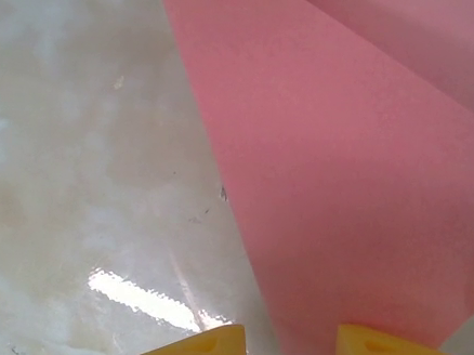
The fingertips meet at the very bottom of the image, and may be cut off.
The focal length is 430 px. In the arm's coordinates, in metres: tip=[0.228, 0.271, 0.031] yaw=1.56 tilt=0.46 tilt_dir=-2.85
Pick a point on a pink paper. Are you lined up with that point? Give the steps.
Pink paper: pixel (468, 0)
Going straight down, the gripper lands at: (303, 313)
Error right in the picture ~ 0.042 m
Error up in the picture ~ 0.081 m
Picture right, in the arm's axes = (cos(yaw), sin(yaw)) = (cos(1.56), sin(1.56)) = (0.011, 1.000)
Picture up, in the arm's axes = (-sin(yaw), cos(yaw)) = (-1.000, 0.011)
Move = error right * picture right + error up * picture up = 0.042 * (0.011, 1.000) + 0.081 * (-1.000, 0.011) = (-0.081, 0.043) m
New position = tip + move = (0.228, 0.271) + (-0.081, 0.043) = (0.147, 0.314) m
Distance to move = sqrt((-0.081)**2 + 0.043**2) = 0.092 m
Lined up (within 0.02 m)? 0.092 >= 0.02, so no
